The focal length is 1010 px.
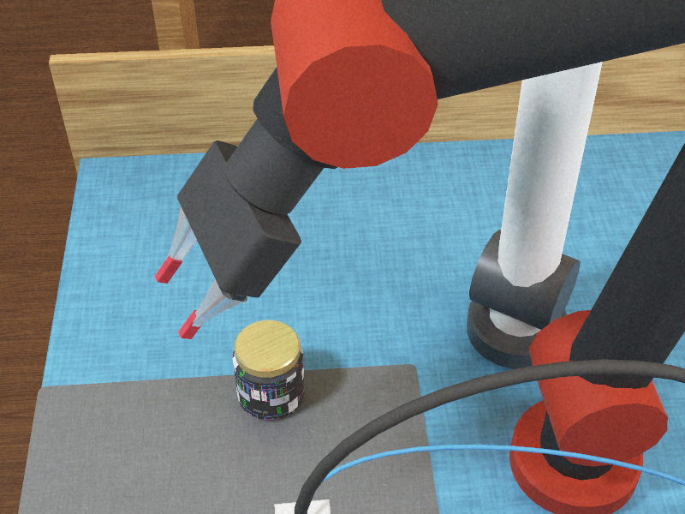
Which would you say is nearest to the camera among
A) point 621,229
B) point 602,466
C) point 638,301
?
point 638,301

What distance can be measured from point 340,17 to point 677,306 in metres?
0.407

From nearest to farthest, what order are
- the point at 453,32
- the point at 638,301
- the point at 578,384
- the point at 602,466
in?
1. the point at 453,32
2. the point at 638,301
3. the point at 578,384
4. the point at 602,466

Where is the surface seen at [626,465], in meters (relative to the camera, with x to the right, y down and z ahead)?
(0.270, 0.198, 0.958)

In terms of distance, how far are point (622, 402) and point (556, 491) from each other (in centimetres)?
16.7

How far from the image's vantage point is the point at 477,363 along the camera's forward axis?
1.231 metres

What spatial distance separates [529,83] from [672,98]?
621 mm

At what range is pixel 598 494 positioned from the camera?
106.7 cm

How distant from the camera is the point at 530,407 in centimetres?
114.9

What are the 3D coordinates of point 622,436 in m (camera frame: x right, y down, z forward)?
(0.276, 0.176, 0.991)

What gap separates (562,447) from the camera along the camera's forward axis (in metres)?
0.992

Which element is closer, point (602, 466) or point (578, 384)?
point (578, 384)

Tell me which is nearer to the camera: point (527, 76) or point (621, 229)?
point (527, 76)

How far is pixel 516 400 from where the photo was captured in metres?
1.193

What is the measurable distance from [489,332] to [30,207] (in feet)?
5.139

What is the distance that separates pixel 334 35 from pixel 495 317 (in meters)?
0.615

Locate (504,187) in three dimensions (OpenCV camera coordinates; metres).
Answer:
(0.234, -0.101, 1.450)

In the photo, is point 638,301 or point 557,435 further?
point 557,435

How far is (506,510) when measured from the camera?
1.094 metres

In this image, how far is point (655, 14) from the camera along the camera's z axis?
67.4cm

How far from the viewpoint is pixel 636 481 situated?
1.081m

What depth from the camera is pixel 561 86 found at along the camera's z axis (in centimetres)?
93.3

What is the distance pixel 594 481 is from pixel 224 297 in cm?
50.7
